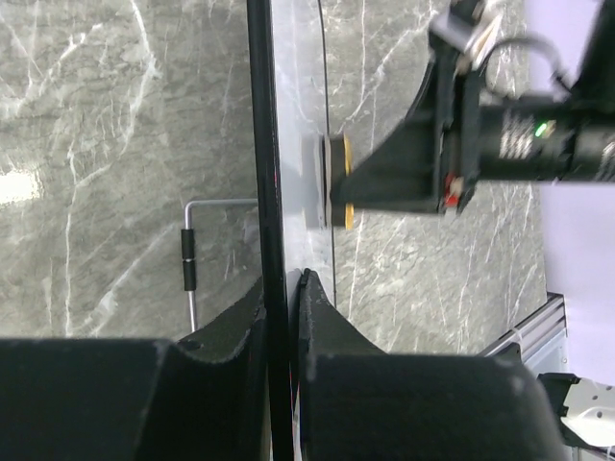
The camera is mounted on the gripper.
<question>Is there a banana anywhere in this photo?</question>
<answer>No, there isn't.</answer>
<question>Which has the larger distance to the camera, the spot at pixel <78, 221> or the point @ <188, 259>?</question>
<answer>point @ <188, 259></answer>
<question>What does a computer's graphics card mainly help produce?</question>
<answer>Images on the screen</answer>
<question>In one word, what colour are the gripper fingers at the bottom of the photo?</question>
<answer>Black</answer>
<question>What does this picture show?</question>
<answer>A robot's black gripper is at the edge of an upright panel on a marbled surface, while another robot arm reaches in from the right near a small block.</answer>
